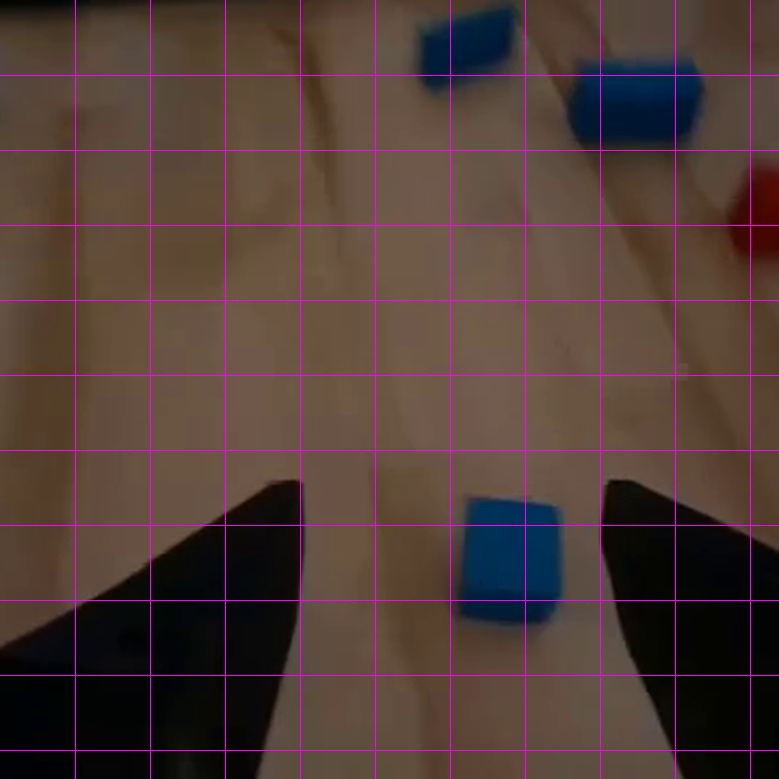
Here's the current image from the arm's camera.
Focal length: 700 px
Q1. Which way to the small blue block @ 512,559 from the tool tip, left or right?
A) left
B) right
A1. B) right

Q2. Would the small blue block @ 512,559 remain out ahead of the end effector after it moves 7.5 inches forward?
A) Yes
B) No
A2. B) No

